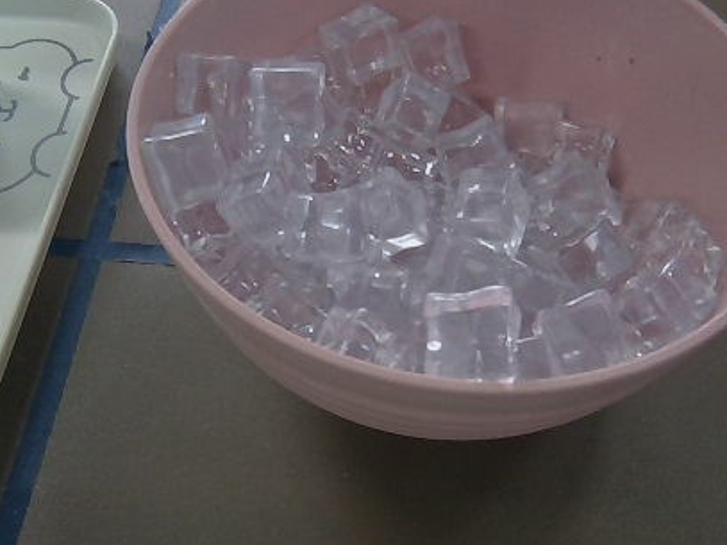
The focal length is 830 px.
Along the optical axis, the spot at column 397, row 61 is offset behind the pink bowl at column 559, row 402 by 4.6 inches.
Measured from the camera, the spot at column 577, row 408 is 8.6 inches away.
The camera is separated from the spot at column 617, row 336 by 9.1 inches.
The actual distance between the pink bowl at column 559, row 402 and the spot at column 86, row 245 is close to 8.5 inches.
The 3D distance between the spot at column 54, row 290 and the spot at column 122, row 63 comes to 5.5 inches.
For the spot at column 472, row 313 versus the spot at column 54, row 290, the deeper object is the spot at column 54, row 290.
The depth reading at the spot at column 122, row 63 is 16.2 inches.
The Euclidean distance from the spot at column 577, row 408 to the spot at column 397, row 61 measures 6.5 inches.
